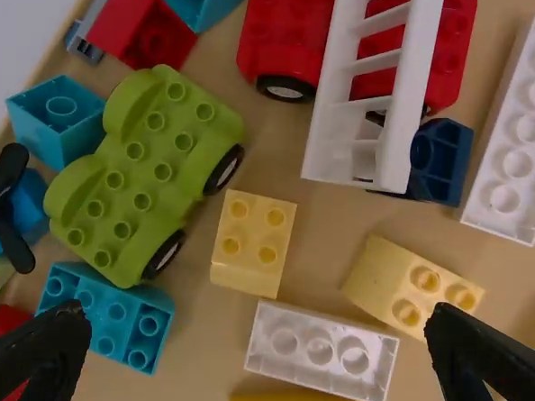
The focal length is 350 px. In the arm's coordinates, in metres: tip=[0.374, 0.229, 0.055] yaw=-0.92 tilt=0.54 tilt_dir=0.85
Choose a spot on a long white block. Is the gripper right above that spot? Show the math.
Long white block: at (512, 159)
Where the gripper would land: (272, 282)
Offset right in the image ≈ 0.106 m
Offset up in the image ≈ 0.052 m
Image right, in the arm's axes = (cos(yaw), sin(yaw)) = (cos(-0.92), sin(-0.92)) = (0.606, -0.796)
Image up, in the arm's axes = (-sin(yaw), cos(yaw)) = (0.796, 0.606)
Move = offset right × image right + offset up × image up = 0.106 × (0.606, -0.796) + 0.052 × (0.796, 0.606) = (0.106, -0.053) m
New position = tip + move = (0.374, 0.229) + (0.106, -0.053) = (0.480, 0.176) m
Distance to move = √(0.106² + (-0.053)²) = 0.119 m
Lined up (within 0.02 m)? 0.119 ≥ 0.02, so no
